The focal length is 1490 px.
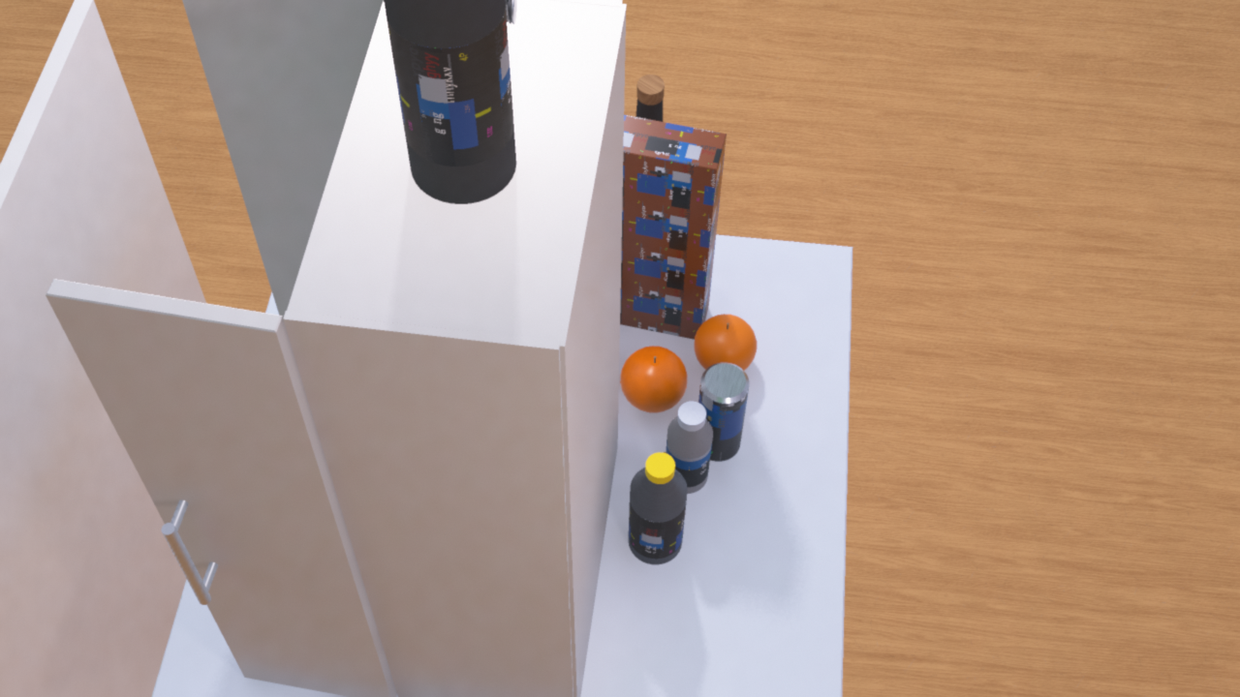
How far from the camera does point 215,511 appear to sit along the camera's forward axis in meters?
1.23

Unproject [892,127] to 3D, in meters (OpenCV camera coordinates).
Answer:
(0.531, -0.431, 2.898)

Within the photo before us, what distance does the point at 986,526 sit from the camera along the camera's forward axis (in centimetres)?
241.0

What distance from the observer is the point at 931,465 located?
247.2 centimetres

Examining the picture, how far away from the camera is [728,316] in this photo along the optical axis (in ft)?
5.74

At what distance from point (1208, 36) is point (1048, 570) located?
1315 mm

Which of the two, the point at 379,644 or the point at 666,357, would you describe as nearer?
the point at 379,644

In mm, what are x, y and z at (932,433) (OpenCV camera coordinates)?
(527, 143, 2507)

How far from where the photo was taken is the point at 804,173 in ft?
9.28

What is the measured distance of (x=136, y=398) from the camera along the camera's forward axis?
109.2cm

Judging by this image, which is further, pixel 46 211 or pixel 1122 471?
pixel 1122 471

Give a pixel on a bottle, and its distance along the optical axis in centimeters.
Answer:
(657, 510), 153.6 centimeters

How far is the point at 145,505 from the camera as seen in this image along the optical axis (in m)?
2.00

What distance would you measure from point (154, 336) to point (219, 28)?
1.009ft

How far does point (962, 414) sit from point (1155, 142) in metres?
0.77

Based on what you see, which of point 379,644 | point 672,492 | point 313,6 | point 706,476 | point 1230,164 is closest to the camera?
point 313,6

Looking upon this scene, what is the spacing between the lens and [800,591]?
1619 mm

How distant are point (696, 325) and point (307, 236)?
536mm
